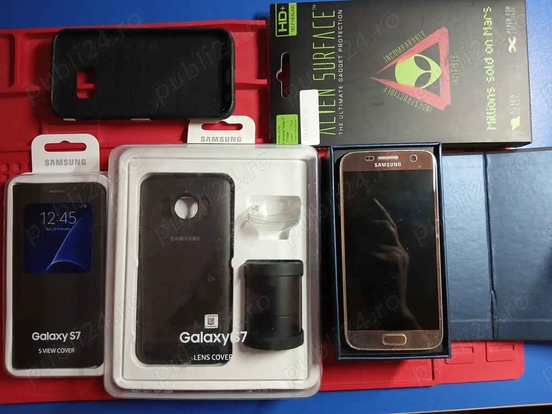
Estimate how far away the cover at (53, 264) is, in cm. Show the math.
Edge pixels: (59, 182), (59, 369)
Actual size: about 15.0 cm
Size in the image = 369 - 182 = 187 px
Focal length: about 410 px
Depth = focal length * actual size / size in the image = 410 * 15.0 / 187 = 32.9 cm
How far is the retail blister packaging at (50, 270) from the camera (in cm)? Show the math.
Edge pixels: (55, 133), (55, 377)
Actual size: about 19.5 cm
Size in the image = 377 - 133 = 244 px
Depth = focal length * actual size / size in the image = 410 * 19.5 / 244 = 32.8 cm
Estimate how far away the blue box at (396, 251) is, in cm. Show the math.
Edge pixels: (384, 145), (391, 358)
Actual size: about 16.3 cm
Size in the image = sqrt((391 - 384)^2 + (358 - 145)^2) = 213 px
Depth = focal length * actual size / size in the image = 410 * 16.3 / 213 = 31.4 cm
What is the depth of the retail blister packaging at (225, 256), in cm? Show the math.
Edge pixels: (213, 144), (213, 399)
Actual size: about 19.5 cm
Size in the image = 399 - 144 = 255 px
Depth = focal length * actual size / size in the image = 410 * 19.5 / 255 = 31.4 cm
